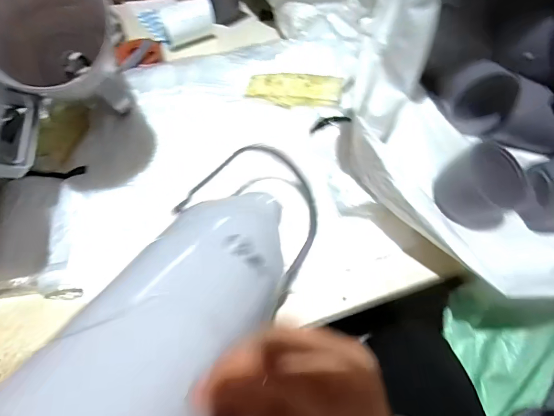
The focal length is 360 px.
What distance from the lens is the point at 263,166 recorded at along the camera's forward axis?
58.7 cm

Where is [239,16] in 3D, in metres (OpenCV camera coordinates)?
(-0.100, -0.513, 0.965)

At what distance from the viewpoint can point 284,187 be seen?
57.2 cm

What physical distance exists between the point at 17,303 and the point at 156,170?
0.890 ft

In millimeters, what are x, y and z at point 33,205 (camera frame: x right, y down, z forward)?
(-393, -4, 581)

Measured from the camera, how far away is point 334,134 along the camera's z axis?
0.60m

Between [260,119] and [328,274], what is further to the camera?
[260,119]

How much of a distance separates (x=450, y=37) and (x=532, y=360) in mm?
551

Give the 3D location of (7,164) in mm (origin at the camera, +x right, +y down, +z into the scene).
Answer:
(-350, -57, 467)

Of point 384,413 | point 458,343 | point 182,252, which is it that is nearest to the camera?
point 384,413

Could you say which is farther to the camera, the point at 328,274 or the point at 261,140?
the point at 261,140

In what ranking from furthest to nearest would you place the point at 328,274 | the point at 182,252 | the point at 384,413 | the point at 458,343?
1. the point at 458,343
2. the point at 328,274
3. the point at 182,252
4. the point at 384,413

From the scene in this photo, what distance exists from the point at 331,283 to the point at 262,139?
10.75 inches

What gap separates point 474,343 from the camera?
58.3cm

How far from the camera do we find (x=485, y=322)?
61.2 cm

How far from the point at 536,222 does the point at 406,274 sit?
0.770ft

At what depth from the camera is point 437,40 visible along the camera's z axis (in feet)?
2.00

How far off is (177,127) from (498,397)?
0.67m

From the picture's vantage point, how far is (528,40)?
567mm

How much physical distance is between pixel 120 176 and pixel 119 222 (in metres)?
0.08

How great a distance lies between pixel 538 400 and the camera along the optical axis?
1.925ft

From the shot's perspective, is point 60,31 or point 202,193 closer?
point 202,193

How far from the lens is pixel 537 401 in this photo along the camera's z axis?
1.923 ft
